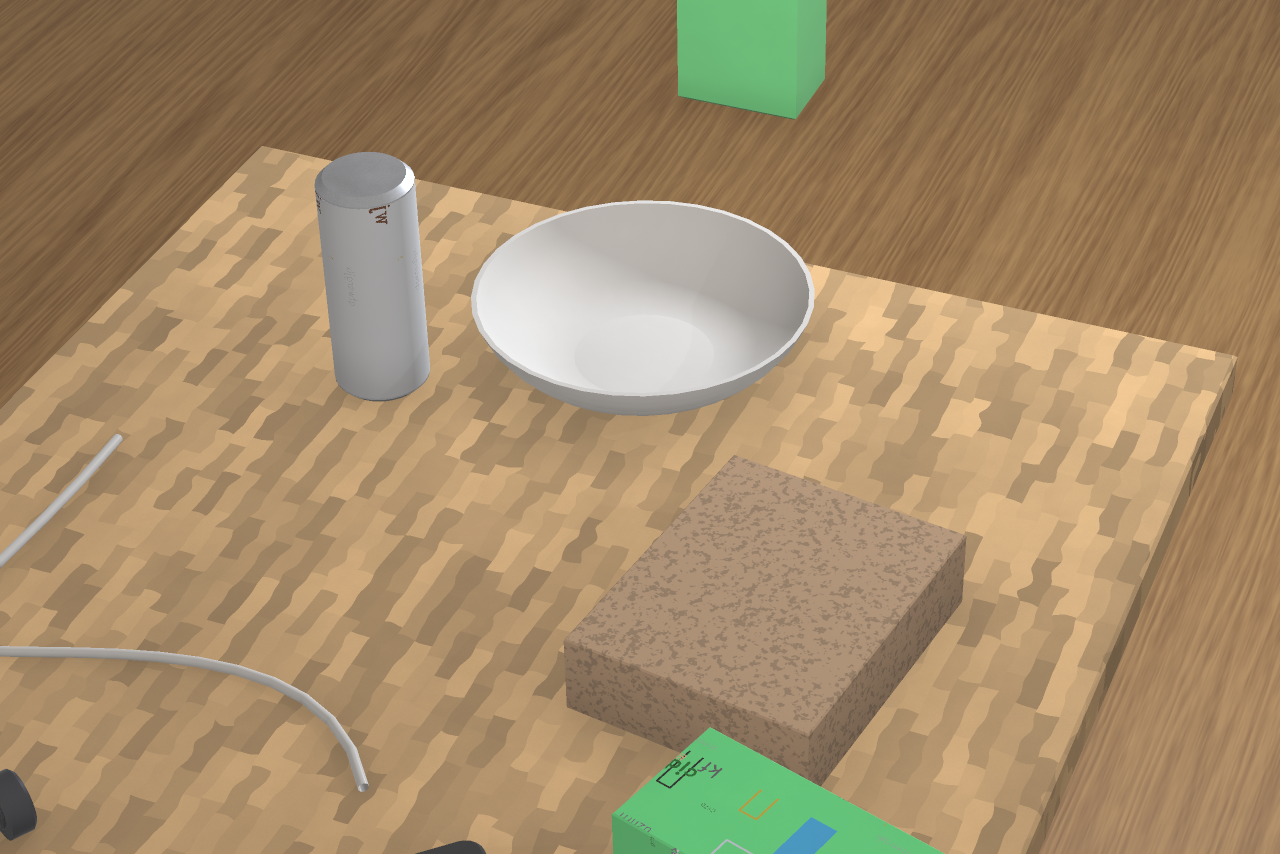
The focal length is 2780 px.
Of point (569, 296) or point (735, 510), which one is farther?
point (569, 296)

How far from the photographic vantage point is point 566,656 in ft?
4.324

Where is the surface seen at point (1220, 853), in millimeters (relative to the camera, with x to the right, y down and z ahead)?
(441, 324, 2114)

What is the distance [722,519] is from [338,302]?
263 millimetres

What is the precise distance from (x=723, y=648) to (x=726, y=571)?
0.183 ft

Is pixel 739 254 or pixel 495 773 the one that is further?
pixel 739 254

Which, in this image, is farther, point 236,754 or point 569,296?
point 569,296

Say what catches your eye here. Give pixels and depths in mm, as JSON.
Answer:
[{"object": "bowl", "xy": [643, 305], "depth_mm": 1599}, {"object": "can", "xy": [373, 275], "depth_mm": 1483}]

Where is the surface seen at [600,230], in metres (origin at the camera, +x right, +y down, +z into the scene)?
(-0.023, -0.114, 1.610)

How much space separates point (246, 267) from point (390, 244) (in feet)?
0.654

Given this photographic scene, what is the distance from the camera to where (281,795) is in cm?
129.6

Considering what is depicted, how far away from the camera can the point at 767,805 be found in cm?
118.4

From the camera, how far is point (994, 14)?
10.344ft

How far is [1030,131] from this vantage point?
9.680 ft

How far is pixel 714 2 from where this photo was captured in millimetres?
2928

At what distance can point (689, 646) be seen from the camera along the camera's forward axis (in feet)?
4.286

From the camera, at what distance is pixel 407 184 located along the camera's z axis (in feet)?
4.825
